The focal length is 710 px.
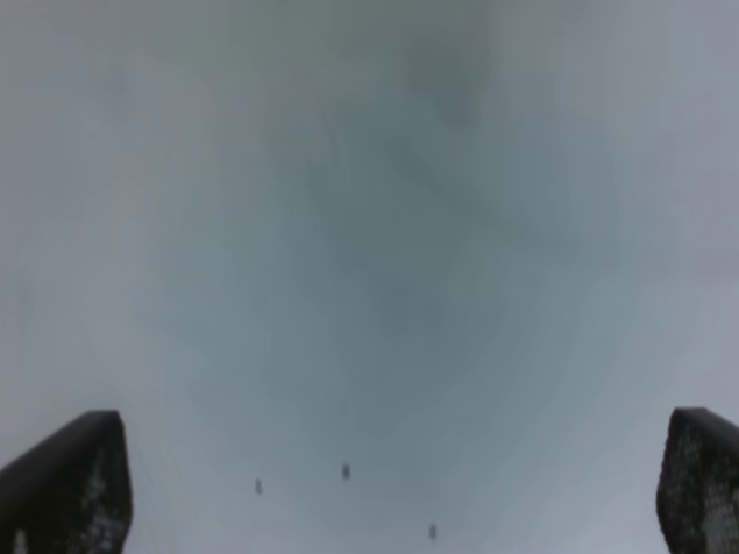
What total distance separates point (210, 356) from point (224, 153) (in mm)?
70

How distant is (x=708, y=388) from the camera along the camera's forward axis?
0.24 metres

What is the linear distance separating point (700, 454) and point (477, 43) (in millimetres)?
158

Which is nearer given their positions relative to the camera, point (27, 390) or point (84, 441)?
point (84, 441)

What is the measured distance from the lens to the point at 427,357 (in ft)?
0.80

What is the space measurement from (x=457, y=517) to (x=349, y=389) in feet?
0.20

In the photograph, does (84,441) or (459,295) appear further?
(459,295)

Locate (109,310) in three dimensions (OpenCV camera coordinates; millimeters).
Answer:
(-90, 11, 247)

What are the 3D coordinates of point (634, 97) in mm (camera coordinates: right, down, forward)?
(84, -57, 226)

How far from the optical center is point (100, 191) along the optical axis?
0.24 meters

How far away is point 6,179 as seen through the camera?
24.3 cm

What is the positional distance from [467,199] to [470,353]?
5.2cm

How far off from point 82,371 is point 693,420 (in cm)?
20.7

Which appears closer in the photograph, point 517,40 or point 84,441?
point 84,441

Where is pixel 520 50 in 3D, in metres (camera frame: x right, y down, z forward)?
(0.048, -0.072, 0.226)

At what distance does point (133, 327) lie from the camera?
0.812 ft

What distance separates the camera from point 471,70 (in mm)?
228

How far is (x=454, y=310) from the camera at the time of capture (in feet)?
0.79

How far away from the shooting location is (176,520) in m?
0.26

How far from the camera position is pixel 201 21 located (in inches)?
9.10
